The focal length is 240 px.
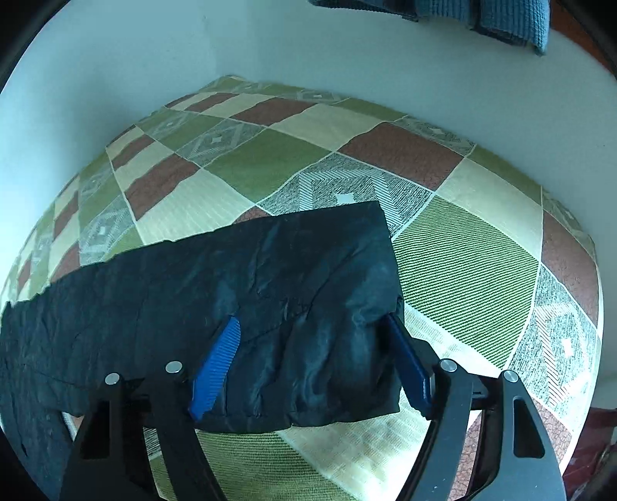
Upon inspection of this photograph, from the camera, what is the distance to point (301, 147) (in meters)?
0.244

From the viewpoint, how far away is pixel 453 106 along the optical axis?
23.5 cm

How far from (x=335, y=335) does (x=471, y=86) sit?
0.339 m

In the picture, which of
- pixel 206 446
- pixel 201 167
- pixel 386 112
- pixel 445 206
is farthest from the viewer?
pixel 386 112

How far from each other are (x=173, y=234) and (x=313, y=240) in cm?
14.0

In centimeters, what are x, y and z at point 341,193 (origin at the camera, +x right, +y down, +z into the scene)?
(2.4, -5.4, 19.4)

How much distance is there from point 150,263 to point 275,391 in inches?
5.37

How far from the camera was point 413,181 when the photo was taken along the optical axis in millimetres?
195

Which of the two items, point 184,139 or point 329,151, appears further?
point 184,139

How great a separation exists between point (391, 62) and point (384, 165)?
209 millimetres

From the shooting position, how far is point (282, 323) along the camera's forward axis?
0.364ft

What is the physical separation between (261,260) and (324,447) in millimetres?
109

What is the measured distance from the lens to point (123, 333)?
0.123 metres

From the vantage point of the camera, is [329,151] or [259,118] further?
[259,118]

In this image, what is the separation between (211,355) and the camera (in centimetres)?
7.8

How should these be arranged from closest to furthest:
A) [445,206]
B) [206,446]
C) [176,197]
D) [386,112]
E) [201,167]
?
[206,446] < [445,206] < [176,197] < [201,167] < [386,112]

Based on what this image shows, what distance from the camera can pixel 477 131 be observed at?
23.2cm

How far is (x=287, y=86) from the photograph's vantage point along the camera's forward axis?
412mm

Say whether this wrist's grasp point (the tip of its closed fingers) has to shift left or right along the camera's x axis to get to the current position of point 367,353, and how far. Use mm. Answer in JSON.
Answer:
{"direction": "right", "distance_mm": 24}

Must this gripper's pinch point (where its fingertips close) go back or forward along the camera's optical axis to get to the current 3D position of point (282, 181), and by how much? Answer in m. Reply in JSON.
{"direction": "forward", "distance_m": 0.082}

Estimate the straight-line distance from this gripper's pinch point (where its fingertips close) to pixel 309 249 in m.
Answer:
0.042

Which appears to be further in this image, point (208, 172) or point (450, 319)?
point (208, 172)

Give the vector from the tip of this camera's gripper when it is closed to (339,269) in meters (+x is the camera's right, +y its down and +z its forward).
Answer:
(0.013, -0.031, -0.007)

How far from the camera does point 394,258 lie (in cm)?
12.4

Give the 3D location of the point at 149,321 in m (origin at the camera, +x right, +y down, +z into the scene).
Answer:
(-0.106, 0.041, 0.125)

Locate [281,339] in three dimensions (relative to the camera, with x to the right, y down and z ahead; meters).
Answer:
(-0.014, 0.038, 0.107)

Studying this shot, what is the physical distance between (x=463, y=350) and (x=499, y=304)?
4.5 cm
